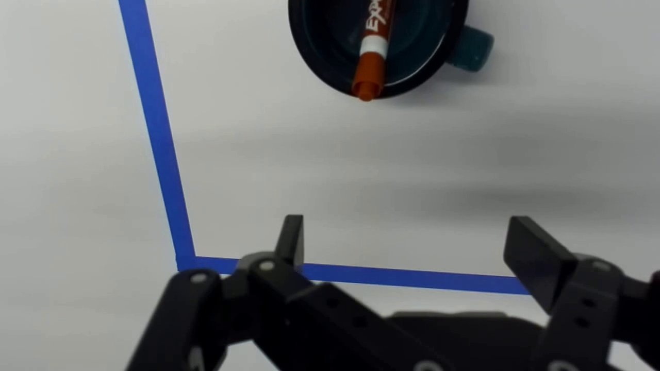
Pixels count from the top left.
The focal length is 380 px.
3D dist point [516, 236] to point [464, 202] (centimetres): 22.0
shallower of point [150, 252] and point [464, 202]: point [464, 202]
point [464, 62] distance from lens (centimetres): 23.8
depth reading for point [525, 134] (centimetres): 33.0
